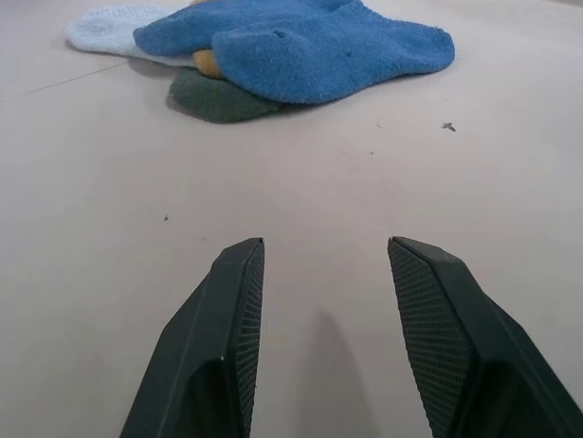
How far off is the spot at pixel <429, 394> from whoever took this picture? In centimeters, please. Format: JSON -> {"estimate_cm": 7.7}
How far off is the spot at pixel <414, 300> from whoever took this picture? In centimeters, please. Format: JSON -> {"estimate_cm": 8.6}
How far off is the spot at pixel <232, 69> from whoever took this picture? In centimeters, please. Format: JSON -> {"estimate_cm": 20.4}
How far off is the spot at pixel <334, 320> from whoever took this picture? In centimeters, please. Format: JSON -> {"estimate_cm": 12.0}
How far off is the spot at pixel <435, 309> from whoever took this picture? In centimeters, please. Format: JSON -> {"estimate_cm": 7.1}
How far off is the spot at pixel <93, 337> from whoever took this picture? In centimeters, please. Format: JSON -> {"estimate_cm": 12.0}
